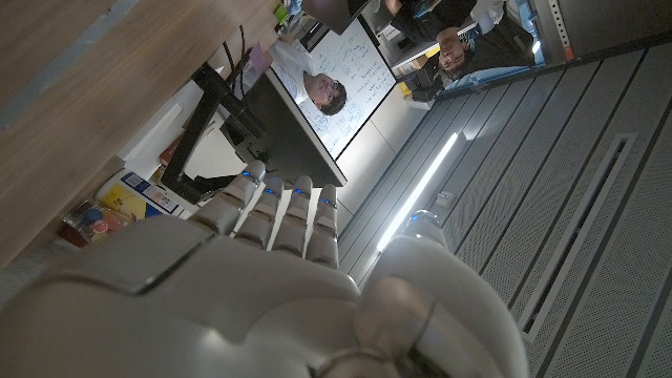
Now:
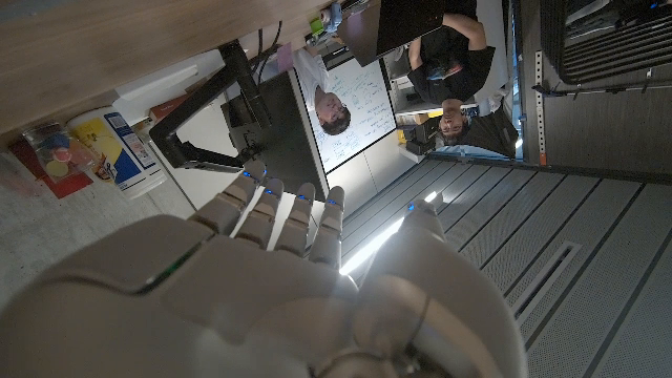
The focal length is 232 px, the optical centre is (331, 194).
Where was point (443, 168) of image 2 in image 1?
[458, 105]
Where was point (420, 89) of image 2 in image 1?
[408, 33]
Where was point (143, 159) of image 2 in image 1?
[166, 205]
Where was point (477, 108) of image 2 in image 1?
[477, 27]
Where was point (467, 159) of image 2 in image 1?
[482, 85]
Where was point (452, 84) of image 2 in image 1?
[442, 13]
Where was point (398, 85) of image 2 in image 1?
[386, 37]
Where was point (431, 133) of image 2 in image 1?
[434, 74]
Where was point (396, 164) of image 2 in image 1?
[407, 119]
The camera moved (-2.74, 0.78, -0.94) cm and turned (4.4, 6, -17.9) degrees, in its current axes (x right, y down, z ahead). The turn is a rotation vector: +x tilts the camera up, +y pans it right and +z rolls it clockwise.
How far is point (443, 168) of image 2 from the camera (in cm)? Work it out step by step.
Same point in image 1: (458, 105)
Lens distortion: small
With the camera's turn undone = (458, 105) rotated by (-4.4, -6, 17.9) degrees = (443, 165)
Disparity in y = 165 - 168 = -3 px, too small to triangulate
Depth ~ 279.2 cm
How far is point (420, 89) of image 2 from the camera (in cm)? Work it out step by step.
Same point in image 1: (408, 33)
Lens distortion: small, but non-square pixels can throw off triangulation
Depth ~ 177.2 cm
